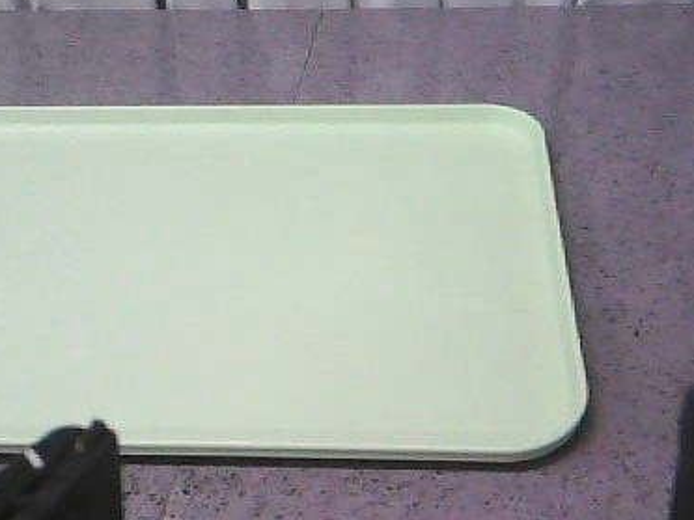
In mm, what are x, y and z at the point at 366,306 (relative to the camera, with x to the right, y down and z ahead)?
(9, 22, 425)

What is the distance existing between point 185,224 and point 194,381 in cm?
11.4

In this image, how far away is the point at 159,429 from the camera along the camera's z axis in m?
0.375

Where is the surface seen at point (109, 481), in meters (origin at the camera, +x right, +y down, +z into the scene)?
(-0.029, 0.027, 0.113)

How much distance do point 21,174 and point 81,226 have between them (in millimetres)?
71

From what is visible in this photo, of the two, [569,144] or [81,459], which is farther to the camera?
[569,144]

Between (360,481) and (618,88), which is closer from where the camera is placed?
(360,481)

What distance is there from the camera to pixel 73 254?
468 millimetres

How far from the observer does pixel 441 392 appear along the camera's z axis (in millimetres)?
380

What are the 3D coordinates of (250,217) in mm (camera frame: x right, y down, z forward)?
(-50, -23, 483)

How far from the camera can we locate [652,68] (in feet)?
1.978

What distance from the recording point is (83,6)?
731mm

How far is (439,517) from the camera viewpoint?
337 mm

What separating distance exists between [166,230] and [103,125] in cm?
12.4

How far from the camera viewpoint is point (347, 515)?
340 mm

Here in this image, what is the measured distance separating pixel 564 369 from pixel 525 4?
39.9 cm

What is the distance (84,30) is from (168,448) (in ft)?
1.431

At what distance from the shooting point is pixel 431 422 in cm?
36.8

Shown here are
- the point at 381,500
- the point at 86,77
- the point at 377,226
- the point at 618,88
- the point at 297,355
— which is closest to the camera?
the point at 381,500

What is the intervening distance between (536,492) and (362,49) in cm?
39.2

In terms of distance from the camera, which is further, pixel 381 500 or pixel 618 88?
pixel 618 88

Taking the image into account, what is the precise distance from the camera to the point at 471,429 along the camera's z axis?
0.364 meters

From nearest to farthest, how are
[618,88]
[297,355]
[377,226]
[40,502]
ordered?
1. [40,502]
2. [297,355]
3. [377,226]
4. [618,88]
